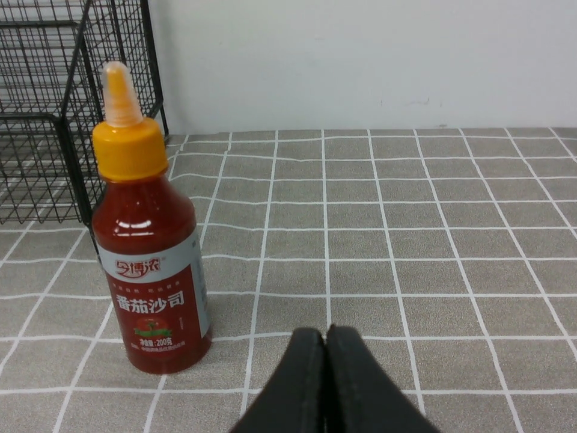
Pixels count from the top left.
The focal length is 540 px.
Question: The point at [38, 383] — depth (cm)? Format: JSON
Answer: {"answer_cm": 32.1}

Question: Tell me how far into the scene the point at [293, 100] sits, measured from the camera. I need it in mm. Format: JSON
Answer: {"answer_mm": 580}

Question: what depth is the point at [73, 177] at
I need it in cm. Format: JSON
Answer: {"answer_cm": 35.9}

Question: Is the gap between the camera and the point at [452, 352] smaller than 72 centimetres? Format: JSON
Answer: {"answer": true}

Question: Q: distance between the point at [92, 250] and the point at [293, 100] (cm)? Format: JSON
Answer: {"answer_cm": 26.4}

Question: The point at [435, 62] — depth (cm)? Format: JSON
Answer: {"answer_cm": 55.2}

